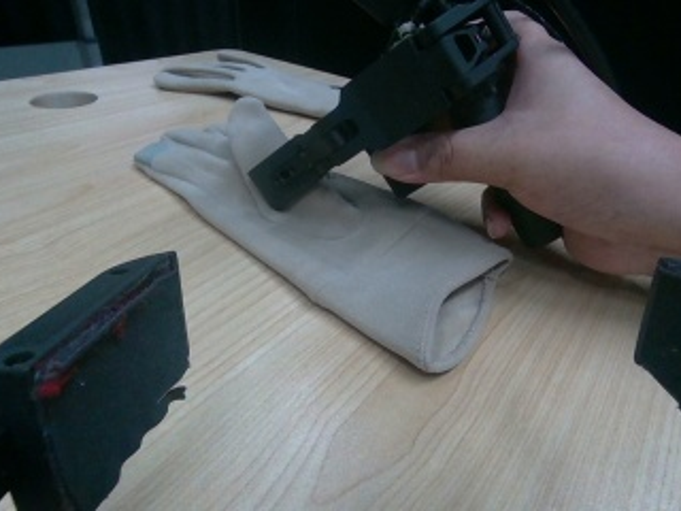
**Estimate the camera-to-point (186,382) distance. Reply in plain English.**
Depth: 161 mm.

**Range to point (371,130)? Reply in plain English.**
180 mm, roughly.

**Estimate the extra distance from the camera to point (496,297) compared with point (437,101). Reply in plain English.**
About 34 mm further away.

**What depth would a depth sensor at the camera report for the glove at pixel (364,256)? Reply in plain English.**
Roughly 220 mm.

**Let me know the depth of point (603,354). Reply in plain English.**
It's 179 mm away.

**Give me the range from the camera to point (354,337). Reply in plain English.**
Around 183 mm.

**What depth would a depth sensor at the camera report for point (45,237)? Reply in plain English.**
The camera is 231 mm from point (45,237).

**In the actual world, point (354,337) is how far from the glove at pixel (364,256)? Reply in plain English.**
49 mm or so.

